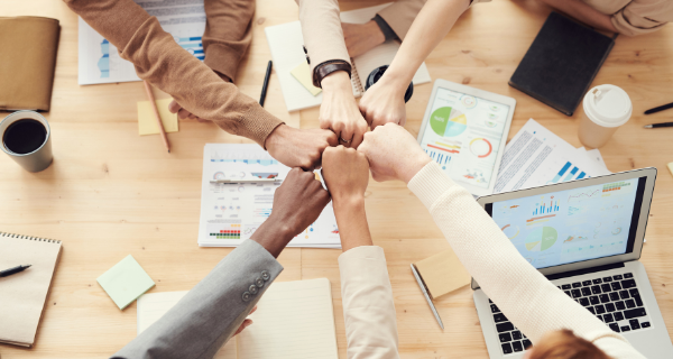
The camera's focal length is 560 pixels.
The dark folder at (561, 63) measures 0.183 m across.
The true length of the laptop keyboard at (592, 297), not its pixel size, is 0.260 m.
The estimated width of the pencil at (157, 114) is 0.008 m.
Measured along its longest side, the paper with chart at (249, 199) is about 0.296 m.
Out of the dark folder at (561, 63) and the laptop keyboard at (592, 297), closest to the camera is the laptop keyboard.
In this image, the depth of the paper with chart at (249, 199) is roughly 1.091 m.
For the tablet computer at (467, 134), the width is 0.187 m.
